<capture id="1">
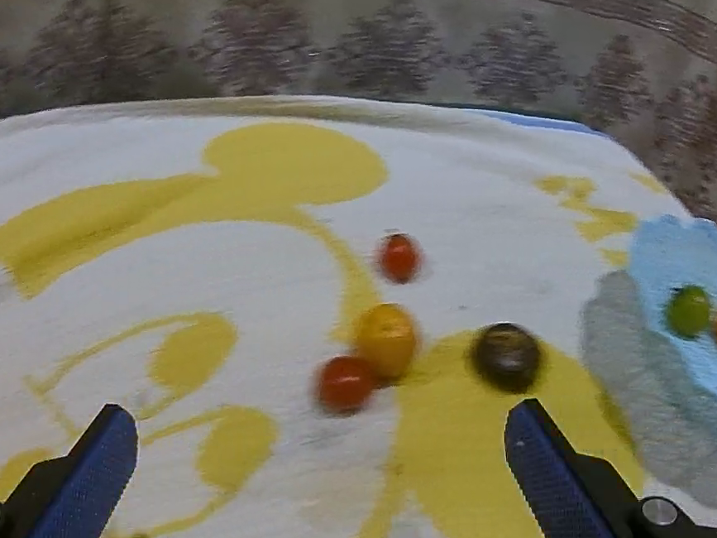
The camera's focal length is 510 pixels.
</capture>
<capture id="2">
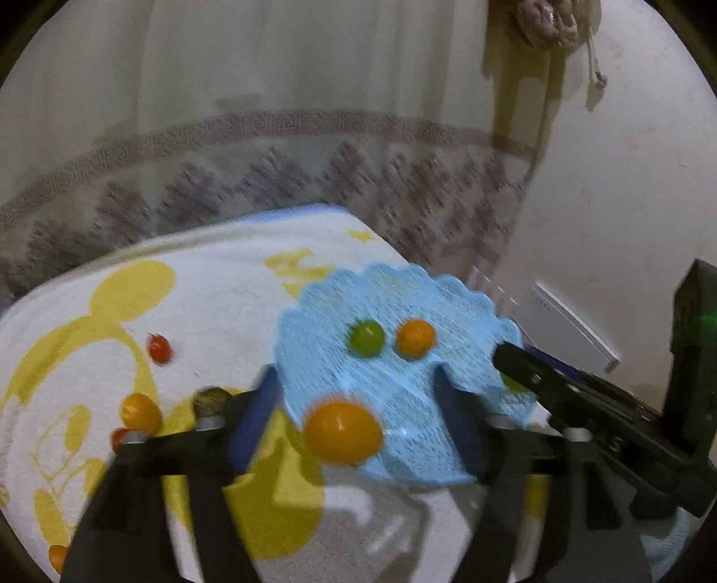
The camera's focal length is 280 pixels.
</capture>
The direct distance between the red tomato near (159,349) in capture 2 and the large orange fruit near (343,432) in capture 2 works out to 22.2 cm.
